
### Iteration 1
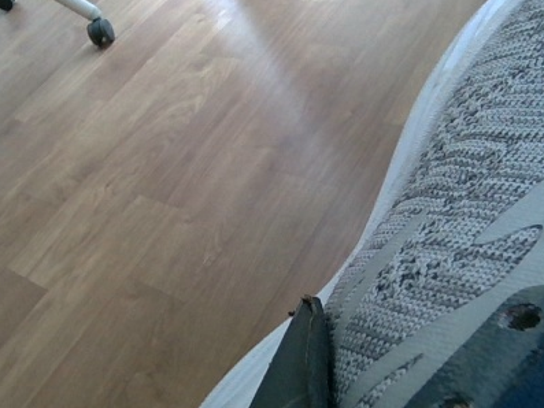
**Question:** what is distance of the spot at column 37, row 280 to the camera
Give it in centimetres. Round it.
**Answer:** 82 cm

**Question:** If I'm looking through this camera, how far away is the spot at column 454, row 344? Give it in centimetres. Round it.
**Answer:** 7 cm

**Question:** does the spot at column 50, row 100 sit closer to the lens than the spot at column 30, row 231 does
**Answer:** no


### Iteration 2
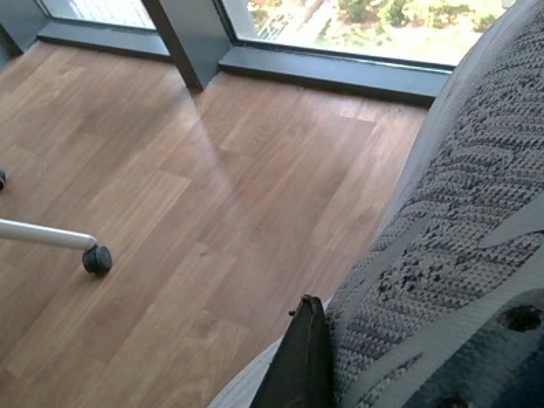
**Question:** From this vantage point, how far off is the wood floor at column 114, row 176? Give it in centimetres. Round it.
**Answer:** 132 cm

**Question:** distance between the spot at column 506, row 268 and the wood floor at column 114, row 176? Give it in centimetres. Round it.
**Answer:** 131 cm

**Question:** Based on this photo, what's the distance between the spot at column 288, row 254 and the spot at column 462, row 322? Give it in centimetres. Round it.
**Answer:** 94 cm


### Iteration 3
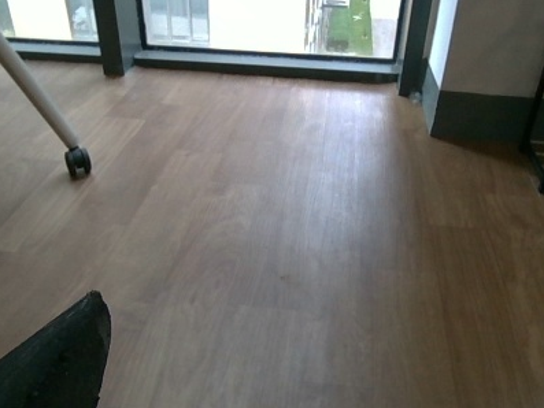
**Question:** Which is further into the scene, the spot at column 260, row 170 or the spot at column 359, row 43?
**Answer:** the spot at column 359, row 43

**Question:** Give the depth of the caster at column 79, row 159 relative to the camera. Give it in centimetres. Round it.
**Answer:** 107 cm

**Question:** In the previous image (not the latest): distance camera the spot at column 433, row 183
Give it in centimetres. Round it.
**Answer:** 11 cm

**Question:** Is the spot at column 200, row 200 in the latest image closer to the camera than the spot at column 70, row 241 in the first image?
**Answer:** no

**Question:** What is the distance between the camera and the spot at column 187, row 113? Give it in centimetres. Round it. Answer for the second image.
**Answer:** 141 cm

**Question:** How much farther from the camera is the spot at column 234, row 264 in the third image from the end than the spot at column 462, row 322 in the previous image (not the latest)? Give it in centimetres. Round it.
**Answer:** 64 cm

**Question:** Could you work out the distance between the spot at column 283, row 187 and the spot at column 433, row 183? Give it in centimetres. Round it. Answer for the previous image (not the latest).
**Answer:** 103 cm

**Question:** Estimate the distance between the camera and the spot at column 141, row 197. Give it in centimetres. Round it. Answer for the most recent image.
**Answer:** 102 cm

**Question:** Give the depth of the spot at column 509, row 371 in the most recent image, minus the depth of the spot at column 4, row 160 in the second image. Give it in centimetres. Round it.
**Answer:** -82 cm

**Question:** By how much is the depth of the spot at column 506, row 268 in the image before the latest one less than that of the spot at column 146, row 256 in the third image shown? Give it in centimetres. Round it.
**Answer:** 79 cm

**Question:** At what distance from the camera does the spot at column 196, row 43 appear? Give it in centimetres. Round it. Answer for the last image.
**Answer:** 174 cm

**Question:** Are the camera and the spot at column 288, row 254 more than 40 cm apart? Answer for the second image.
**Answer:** yes

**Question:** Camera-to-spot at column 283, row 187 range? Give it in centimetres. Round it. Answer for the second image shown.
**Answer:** 113 cm

